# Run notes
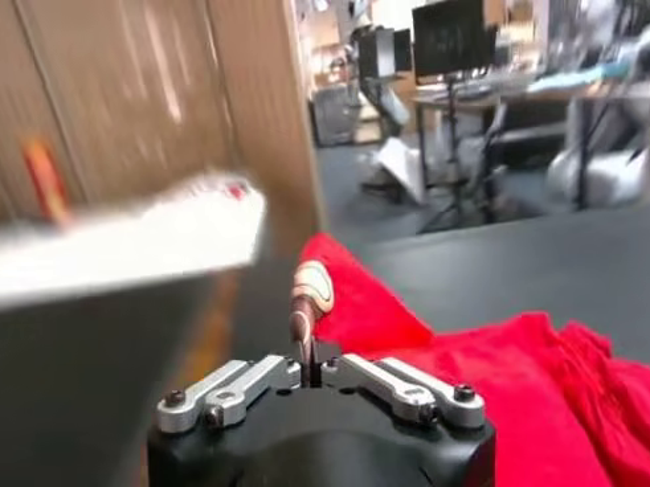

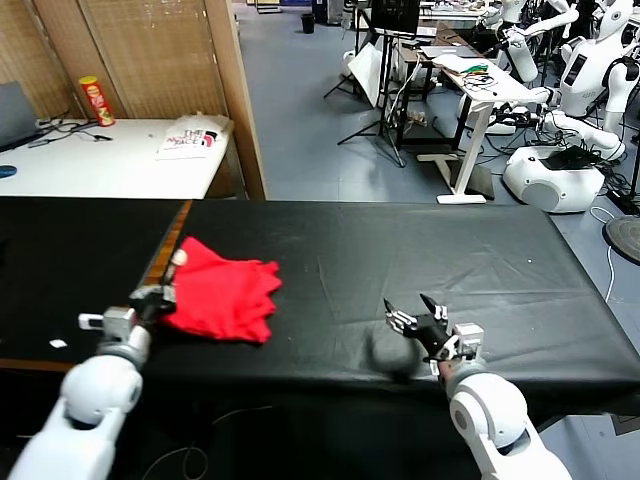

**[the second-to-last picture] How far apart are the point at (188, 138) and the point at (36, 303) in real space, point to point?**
around 0.82 metres

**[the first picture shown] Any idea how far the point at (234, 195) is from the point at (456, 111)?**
around 1.75 metres

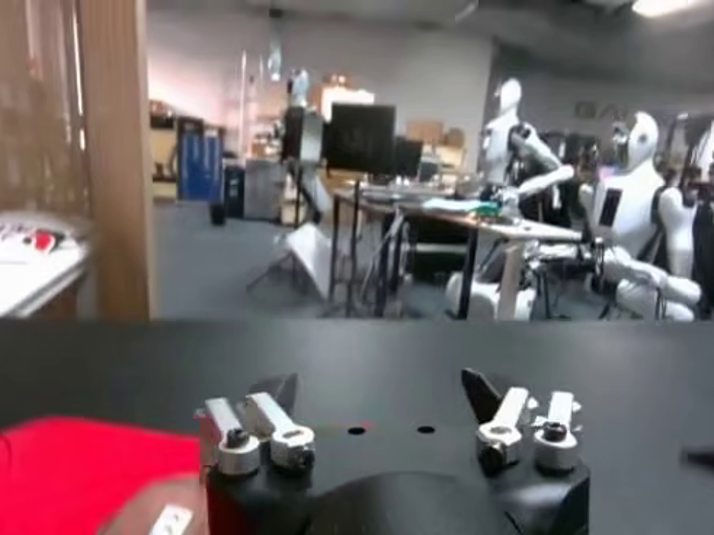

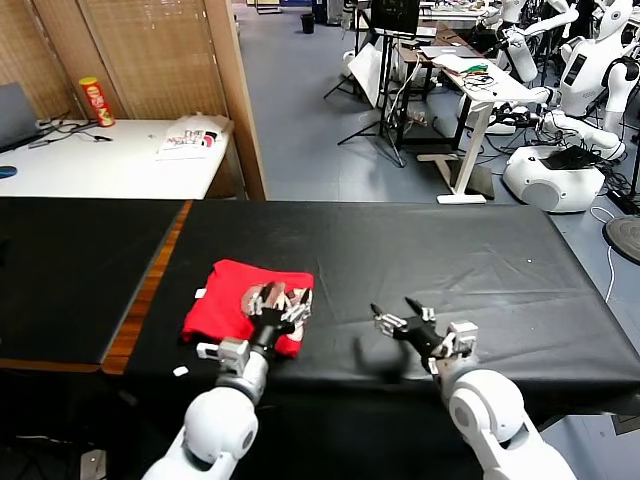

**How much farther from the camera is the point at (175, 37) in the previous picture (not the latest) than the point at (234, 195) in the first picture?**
5.29 metres

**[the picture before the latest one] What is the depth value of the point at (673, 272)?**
around 1.75 metres

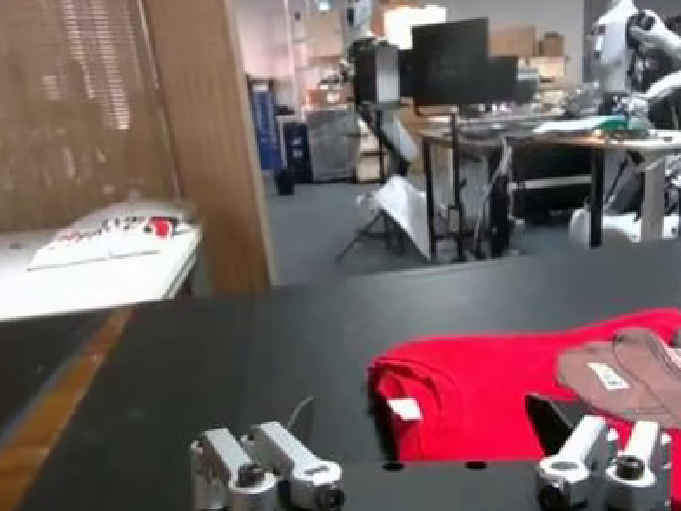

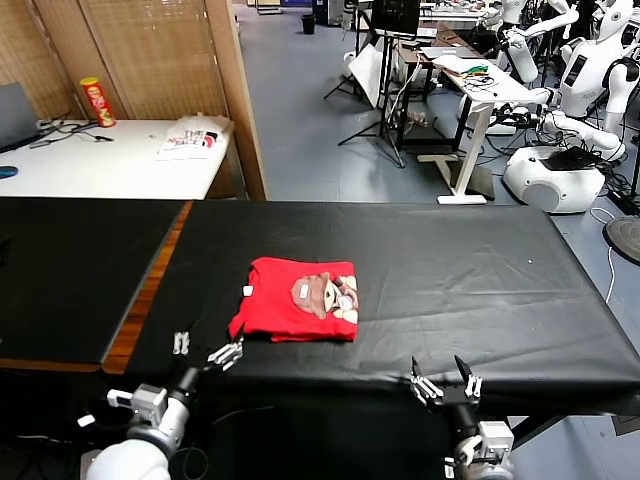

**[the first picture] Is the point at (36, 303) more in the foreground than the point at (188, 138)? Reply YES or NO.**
YES

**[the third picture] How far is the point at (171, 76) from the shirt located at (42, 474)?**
around 6.96 metres

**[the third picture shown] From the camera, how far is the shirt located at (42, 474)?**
around 0.32 metres

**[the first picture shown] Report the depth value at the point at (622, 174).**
around 2.59 metres

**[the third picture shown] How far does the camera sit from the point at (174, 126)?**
around 6.55 metres

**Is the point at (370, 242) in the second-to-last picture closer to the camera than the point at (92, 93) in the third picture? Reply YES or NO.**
NO

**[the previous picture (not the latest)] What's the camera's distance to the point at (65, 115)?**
around 1.37 metres

